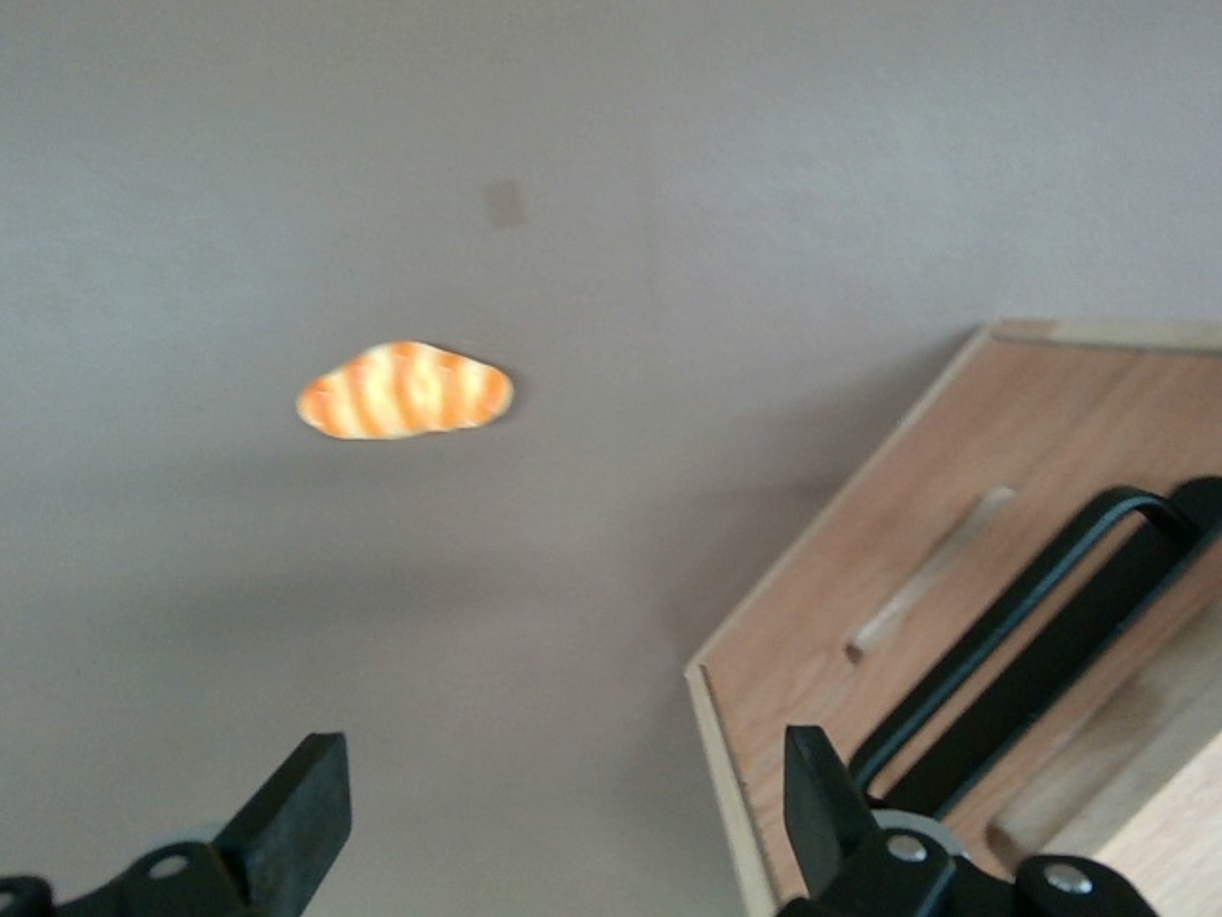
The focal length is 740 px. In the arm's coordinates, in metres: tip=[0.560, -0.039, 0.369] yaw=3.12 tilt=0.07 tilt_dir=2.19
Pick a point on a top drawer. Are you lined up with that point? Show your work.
Top drawer: at (955, 610)
Going straight down, the gripper lands at: (574, 433)
Offset right in the picture ≈ 0.176 m
Offset up in the picture ≈ -0.051 m
Picture right, in the arm's axes = (cos(yaw), sin(yaw)) = (cos(3.12), sin(3.12)) = (-1.000, 0.022)
Picture up, in the arm's axes = (-sin(yaw), cos(yaw)) = (-0.022, -1.000)
Move = offset right × picture right + offset up × picture up = 0.176 × (-1.000, 0.022) + (-0.051) × (-0.022, -1.000) = (-0.175, 0.055) m
Goal = tip + move = (0.560, -0.039) + (-0.175, 0.055) = (0.385, 0.016) m
Length of the move = √((-0.175)² + 0.055²) = 0.183 m
Lined up (within 0.02 m)? 0.183 ≥ 0.02, so no
